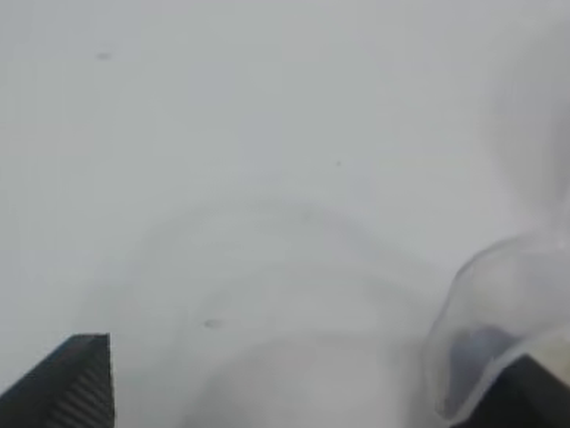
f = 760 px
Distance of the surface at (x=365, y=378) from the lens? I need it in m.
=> around 0.186m
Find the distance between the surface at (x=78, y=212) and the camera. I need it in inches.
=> around 8.3in
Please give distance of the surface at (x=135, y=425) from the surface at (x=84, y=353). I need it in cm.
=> around 7.0cm
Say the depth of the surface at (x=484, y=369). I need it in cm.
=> around 10.7cm
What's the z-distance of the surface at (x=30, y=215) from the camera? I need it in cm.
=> around 20.8cm
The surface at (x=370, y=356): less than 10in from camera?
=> yes
